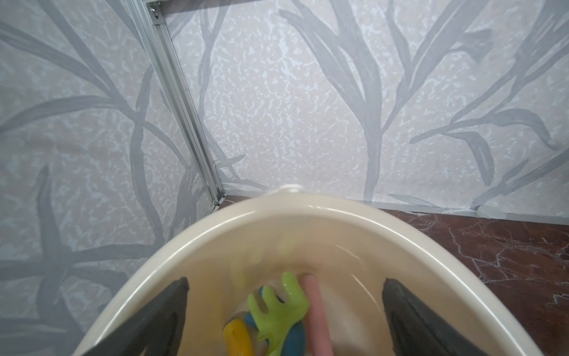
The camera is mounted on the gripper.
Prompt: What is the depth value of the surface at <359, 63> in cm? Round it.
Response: 32 cm

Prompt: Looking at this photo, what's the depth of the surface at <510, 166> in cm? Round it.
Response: 35 cm

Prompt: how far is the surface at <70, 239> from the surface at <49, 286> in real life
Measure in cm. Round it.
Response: 5 cm

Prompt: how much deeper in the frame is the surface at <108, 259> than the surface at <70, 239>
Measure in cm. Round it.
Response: 5 cm

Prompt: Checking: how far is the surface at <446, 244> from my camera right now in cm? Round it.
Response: 34 cm

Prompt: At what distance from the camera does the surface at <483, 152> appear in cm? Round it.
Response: 35 cm

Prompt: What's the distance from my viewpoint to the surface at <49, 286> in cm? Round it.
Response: 25 cm

